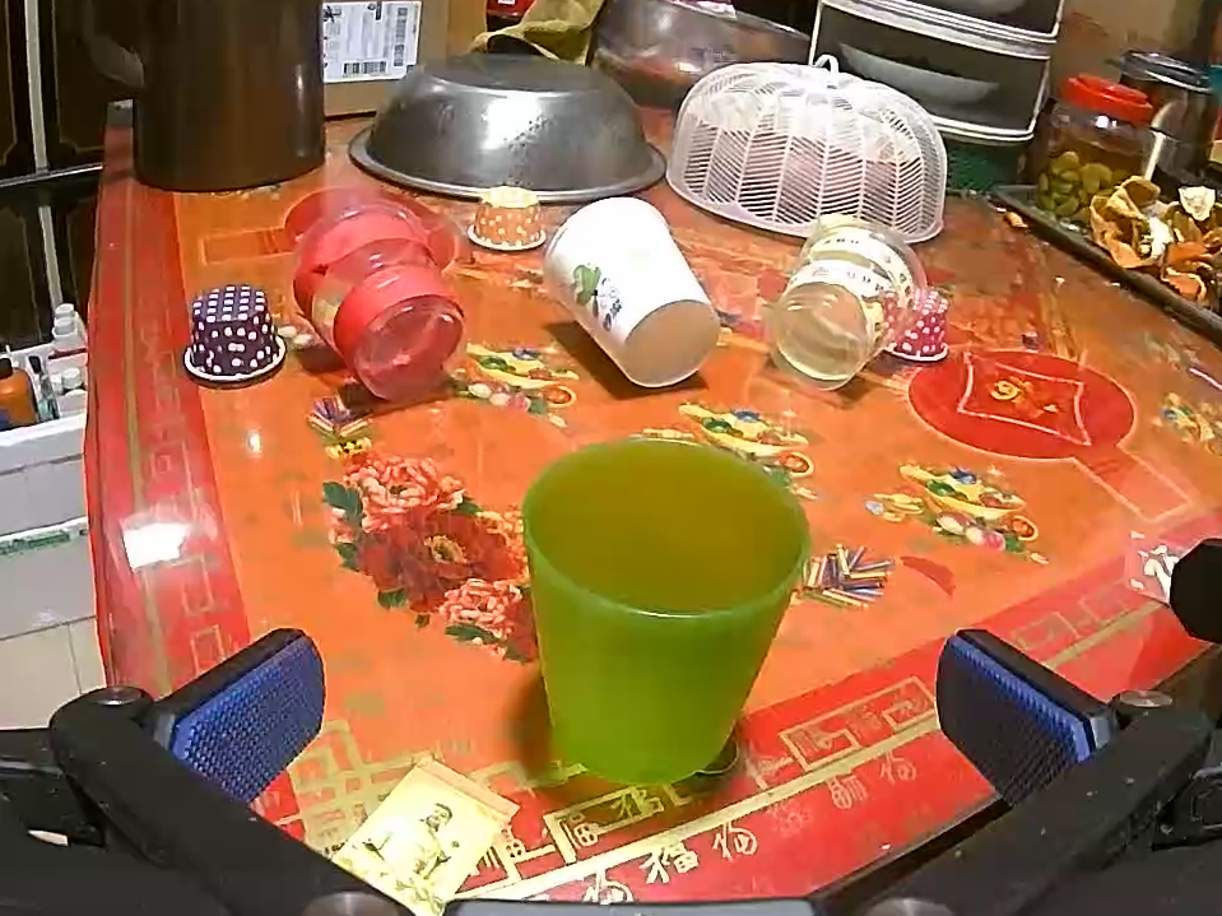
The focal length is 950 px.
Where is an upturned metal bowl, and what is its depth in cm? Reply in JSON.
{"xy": [507, 129], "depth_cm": 65.3}
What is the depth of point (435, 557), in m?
0.338
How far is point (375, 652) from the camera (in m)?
0.296
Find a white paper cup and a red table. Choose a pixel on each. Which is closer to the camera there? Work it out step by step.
White paper cup: at (635, 288), depth ≈ 42.7 cm
Red table: at (1011, 409), depth ≈ 48.5 cm
Compare the depths: 42.7 < 48.5
Answer: white paper cup
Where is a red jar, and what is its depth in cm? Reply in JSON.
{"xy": [373, 294], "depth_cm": 38.7}
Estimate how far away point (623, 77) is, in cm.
88.9
